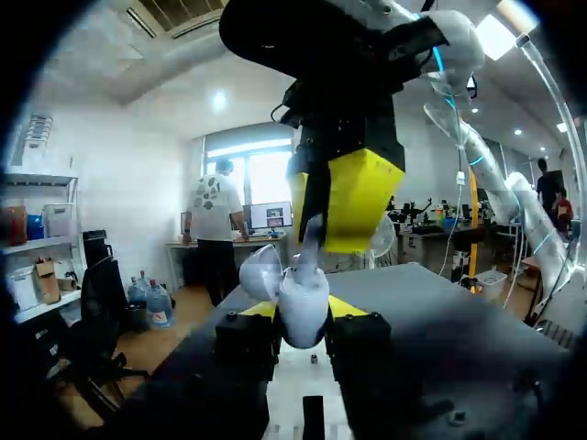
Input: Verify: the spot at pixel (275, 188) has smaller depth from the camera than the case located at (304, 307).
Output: No
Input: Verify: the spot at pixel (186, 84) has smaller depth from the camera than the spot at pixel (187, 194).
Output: Yes
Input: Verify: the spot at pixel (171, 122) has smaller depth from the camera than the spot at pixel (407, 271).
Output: No
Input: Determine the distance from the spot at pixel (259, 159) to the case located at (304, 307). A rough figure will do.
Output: 10 ft
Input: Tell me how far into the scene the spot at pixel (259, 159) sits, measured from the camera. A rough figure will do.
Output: 10 ft
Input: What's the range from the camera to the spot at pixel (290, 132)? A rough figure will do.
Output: 9 ft
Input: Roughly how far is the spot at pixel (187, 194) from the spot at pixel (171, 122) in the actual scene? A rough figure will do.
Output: 4 ft
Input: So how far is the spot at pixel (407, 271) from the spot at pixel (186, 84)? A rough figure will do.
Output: 9 ft
